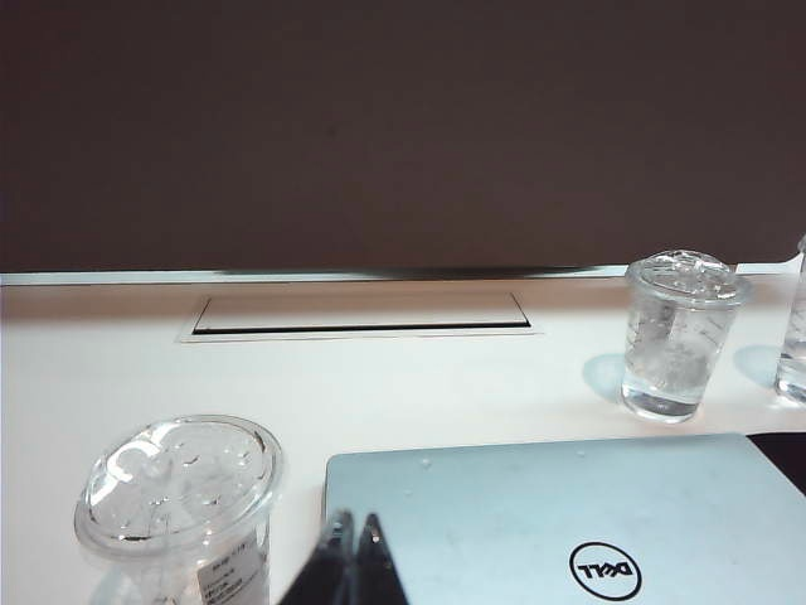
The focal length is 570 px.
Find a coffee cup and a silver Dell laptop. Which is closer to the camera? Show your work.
Coffee cup: pixel (178, 506), depth ≈ 25.4 cm
Silver Dell laptop: pixel (567, 517), depth ≈ 36.8 cm
Depths: 25.4 < 36.8
Answer: coffee cup
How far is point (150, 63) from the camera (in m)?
0.60
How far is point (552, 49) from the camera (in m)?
0.63
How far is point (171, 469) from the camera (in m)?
0.27
